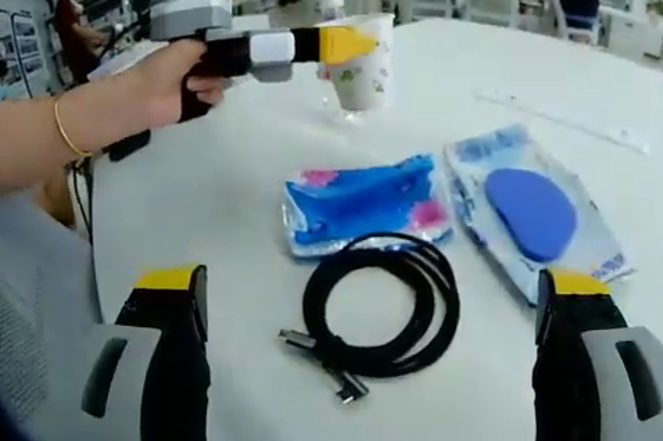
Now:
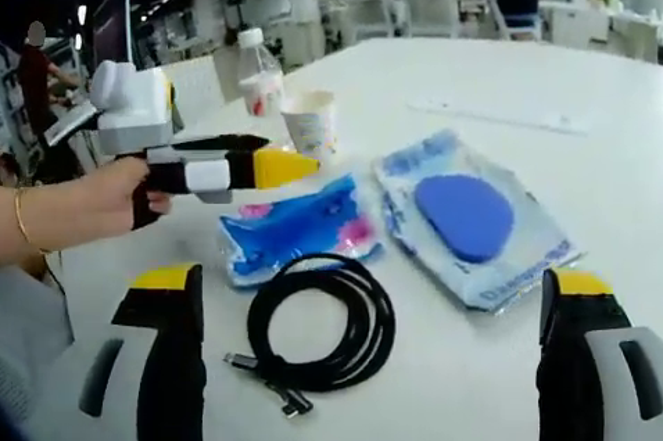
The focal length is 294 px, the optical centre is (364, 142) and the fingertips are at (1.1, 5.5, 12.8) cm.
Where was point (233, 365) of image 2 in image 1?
[288, 343]
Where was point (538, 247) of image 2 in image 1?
[596, 255]
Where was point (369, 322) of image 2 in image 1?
[434, 309]
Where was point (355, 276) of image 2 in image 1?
[423, 260]
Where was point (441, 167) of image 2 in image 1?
[512, 160]
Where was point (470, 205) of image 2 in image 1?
[538, 204]
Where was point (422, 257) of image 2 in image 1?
[491, 248]
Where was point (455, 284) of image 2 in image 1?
[521, 281]
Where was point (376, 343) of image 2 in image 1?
[438, 331]
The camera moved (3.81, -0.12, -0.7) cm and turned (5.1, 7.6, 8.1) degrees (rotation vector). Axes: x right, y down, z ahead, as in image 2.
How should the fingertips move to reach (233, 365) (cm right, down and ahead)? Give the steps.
Match in image 1: (288, 343)
Lens distortion: too large to triangulate
Estimated depth ≈ 13.3 cm
Right of the camera ≈ -8.4 cm
Down from the camera ≈ 14.3 cm
Offset = (right, down, depth) - fingertips = (-8.4, 14.3, 13.3) - (1.1, 5.5, 12.8) = (-9.5, 8.8, 0.5) cm
If I closed now, would that point be between the fingertips? no
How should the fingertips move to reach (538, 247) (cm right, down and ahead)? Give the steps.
Match in image 1: (596, 255)
Lens distortion: too large to triangulate
Estimated depth ≈ 19.2 cm
Right of the camera ≈ 13.8 cm
Down from the camera ≈ 8.3 cm
Offset = (right, down, depth) - fingertips = (13.8, 8.3, 19.2) - (1.1, 5.5, 12.8) = (12.7, 2.8, 6.4) cm
If I closed now, would that point be between the fingertips? no
